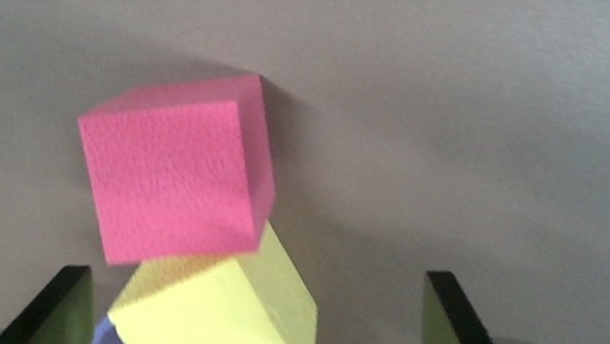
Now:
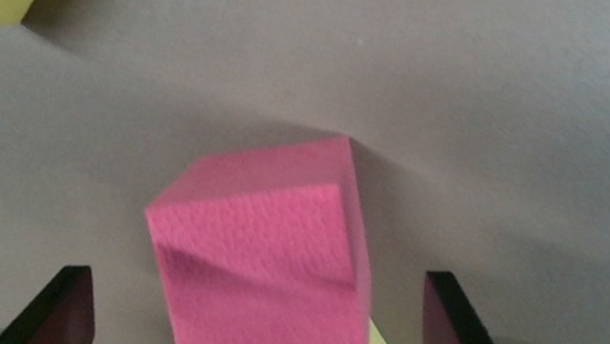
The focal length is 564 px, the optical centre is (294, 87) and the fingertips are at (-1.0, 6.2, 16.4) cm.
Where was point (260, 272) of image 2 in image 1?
[171, 172]
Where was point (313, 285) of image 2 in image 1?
[214, 183]
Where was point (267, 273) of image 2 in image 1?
[176, 173]
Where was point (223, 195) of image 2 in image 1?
[143, 108]
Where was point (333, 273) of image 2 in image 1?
[230, 174]
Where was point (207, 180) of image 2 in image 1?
[134, 100]
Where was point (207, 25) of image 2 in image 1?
out of view
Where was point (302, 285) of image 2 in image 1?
[205, 183]
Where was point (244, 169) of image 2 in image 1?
[166, 93]
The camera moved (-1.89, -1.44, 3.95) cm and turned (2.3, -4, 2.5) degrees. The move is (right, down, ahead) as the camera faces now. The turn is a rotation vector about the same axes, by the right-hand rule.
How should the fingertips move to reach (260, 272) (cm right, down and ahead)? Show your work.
In image 1: (171, 172)
Lens distortion: small
Without the rotation = (171, 172) rotated by (-2.3, 4, -2.5) degrees = (215, 199)
Parallax in y = 199 - 272 = -73 px
Pixels from centre = 199 - 87 = 112 px
Depth = (focal length × move down - pixels from centre × move ahead) / parallax = (564 × (-1.44) - 112 × 3.95) / (-73) = (-812.16 - 442.4) / (-73) = -1254.56 / (-73) = 17.2 cm
Right of the camera = (x - centre x) × depth / focal length = (260 - 294) × 17.2 / 564 = -1.0 cm
Down from the camera = (y - centre y) × depth / focal length = (272 - 87) × 17.2 / 564 = 5.6 cm
From the fingertips = (right, down, depth) - fingertips = (-1.0, 5.6, 17.2) - (-1.0, 6.2, 16.4) = (0.0, -0.6, 0.8) cm
Is that point where the fingertips would close? maybe
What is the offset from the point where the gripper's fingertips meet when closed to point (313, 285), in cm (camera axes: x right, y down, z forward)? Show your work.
In image 1: (214, 183)
Lens distortion: small
Without the rotation = (214, 183) rotated by (-2.3, 4, -2.5) degrees = (258, 208)
Parallax in y = 208 - 285 = -77 px
Pixels from centre = 208 - 87 = 121 px
Depth = (focal length × move down - pixels from centre × move ahead) / parallax = (564 × (-1.44) - 121 × 3.95) / (-77) = (-812.16 - 477.95) / (-77) = -1290.11 / (-77) = 16.8 cm
Right of the camera = (x - centre x) × depth / focal length = (313 - 294) × 16.8 / 564 = 0.6 cm
Down from the camera = (y - centre y) × depth / focal length = (285 - 87) × 16.8 / 564 = 5.9 cm
From the fingertips = (right, down, depth) - fingertips = (0.6, 5.9, 16.8) - (-1.0, 6.2, 16.4) = (1.6, -0.3, 0.4) cm
Is that point where the fingertips would close? yes
